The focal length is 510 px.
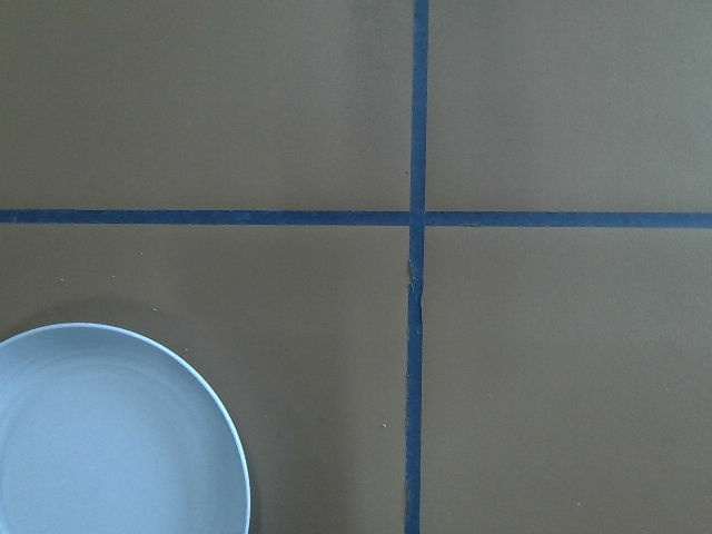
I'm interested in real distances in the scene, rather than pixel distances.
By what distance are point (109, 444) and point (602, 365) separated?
34.0 centimetres

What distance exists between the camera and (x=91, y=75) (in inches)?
14.39

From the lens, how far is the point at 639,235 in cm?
34.1

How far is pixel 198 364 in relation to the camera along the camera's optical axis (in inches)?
14.18

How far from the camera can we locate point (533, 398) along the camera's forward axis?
1.130 feet

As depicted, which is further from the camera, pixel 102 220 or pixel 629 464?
pixel 102 220

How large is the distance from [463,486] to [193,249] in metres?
0.25

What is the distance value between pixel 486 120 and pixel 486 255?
0.09 metres

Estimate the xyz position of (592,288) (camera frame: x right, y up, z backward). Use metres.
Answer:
(0.157, -0.016, -0.343)

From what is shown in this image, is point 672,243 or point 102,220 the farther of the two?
point 102,220

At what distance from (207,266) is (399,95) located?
0.584 ft

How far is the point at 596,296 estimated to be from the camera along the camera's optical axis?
1.124ft

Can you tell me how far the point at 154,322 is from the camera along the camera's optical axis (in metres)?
0.36

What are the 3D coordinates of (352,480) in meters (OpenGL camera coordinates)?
(-0.004, -0.147, -0.352)

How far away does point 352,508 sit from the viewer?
352 millimetres

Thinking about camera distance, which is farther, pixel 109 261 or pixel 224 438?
pixel 109 261

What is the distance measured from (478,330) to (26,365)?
30.8 centimetres

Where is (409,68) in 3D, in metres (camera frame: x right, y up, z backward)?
(0.036, 0.135, -0.351)

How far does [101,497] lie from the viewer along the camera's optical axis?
356 millimetres

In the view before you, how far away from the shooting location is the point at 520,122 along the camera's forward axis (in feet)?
1.14

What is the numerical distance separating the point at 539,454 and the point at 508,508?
0.138ft
